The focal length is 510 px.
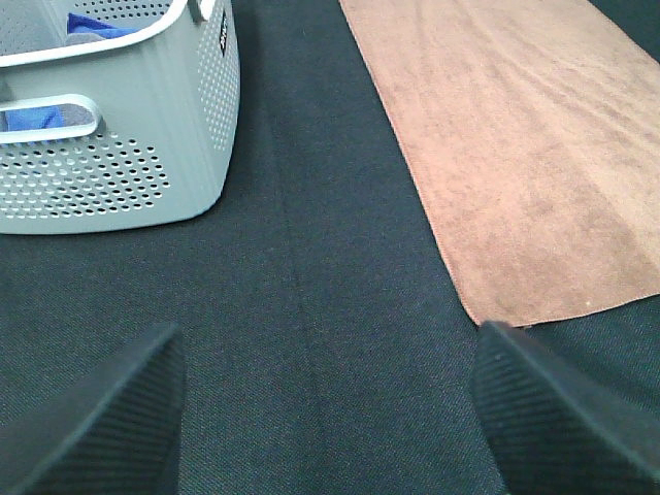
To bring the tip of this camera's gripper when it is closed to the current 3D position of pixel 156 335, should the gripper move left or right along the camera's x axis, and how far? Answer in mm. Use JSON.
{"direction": "left", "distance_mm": 36}

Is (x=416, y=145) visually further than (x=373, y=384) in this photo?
Yes

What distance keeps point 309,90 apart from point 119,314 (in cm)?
31.7

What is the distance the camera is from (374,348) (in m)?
0.367

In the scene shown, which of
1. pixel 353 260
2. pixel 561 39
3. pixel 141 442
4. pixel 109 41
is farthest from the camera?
pixel 561 39

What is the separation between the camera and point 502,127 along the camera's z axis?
52.6 centimetres

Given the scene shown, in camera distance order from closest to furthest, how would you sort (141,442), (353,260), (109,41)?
(141,442), (109,41), (353,260)

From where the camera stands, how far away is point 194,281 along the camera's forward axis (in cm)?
40.8

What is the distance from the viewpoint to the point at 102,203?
409 millimetres

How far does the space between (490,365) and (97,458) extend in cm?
7.7

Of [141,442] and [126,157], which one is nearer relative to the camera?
[141,442]

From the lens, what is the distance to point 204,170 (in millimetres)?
416

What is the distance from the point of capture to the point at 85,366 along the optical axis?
364mm

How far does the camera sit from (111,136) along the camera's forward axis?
1.172ft

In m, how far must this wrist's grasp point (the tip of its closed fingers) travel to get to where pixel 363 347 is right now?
0.255

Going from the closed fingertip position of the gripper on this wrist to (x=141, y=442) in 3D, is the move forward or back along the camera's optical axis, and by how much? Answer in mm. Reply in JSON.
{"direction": "back", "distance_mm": 25}

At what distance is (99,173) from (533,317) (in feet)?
1.124

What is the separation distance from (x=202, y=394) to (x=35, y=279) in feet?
0.587

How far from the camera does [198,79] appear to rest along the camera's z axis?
38.1 centimetres

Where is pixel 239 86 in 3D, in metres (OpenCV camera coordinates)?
(-0.095, -0.149, 0.547)

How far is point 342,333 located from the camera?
14.78 inches

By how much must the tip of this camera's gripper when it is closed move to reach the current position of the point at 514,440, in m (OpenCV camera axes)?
(0.036, 0.010, -0.021)

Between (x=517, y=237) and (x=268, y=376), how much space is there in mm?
238

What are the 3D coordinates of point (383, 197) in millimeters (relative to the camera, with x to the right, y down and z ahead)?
(50, -25, 464)

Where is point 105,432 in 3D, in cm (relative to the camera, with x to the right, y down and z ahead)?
(-3.5, 3.3, 8.1)

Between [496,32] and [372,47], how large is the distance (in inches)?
6.21

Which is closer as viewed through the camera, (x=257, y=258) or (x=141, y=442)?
(x=141, y=442)
